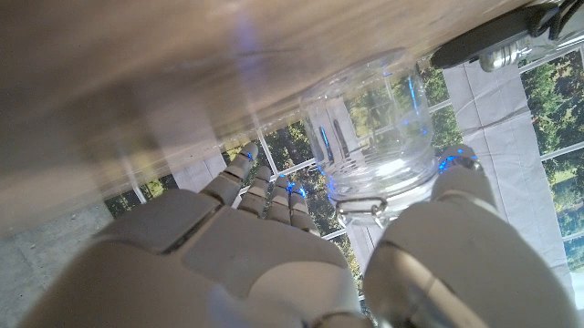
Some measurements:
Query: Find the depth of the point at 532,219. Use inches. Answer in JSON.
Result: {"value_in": 20.9}
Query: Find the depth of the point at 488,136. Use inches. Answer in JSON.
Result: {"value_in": 19.8}
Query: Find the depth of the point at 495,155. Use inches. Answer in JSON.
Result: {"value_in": 20.1}
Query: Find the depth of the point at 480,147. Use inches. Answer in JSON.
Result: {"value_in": 20.1}
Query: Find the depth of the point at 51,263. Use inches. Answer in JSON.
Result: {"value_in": 19.0}
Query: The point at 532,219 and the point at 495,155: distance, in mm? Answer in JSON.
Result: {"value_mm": 190}
